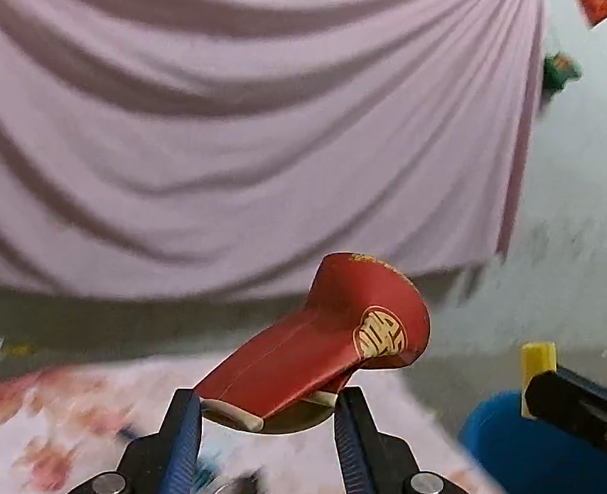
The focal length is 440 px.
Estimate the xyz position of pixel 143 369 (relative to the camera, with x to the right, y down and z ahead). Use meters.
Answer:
(-0.124, 0.094, 0.314)

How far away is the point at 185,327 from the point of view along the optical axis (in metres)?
1.183

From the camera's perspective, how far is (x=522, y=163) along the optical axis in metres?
1.216

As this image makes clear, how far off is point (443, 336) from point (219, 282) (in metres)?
0.839

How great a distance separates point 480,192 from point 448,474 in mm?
1112

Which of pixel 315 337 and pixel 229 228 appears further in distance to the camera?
pixel 229 228

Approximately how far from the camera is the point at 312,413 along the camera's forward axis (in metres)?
0.117

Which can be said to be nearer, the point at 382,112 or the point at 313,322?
the point at 313,322

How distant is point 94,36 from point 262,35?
396 millimetres

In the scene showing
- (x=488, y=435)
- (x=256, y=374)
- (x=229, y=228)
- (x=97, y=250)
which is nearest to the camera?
(x=256, y=374)

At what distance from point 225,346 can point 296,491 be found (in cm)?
103.8

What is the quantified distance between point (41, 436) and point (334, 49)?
3.406 ft

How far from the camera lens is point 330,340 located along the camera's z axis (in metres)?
0.118

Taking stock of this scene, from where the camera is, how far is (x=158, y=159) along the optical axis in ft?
3.184

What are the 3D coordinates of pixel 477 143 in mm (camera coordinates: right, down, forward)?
(508, -307, 1182)

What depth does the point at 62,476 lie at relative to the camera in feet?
0.644

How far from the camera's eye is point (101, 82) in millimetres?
876

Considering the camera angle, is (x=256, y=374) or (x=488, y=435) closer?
(x=256, y=374)

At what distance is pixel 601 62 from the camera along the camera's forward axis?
1315 millimetres

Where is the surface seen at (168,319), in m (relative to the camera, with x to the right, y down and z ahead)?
(-0.375, 0.200, 1.161)

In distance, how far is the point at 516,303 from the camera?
1.522 meters

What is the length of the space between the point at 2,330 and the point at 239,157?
82.6 centimetres

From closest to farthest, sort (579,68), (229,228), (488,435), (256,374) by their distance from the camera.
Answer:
(256,374) → (488,435) → (229,228) → (579,68)
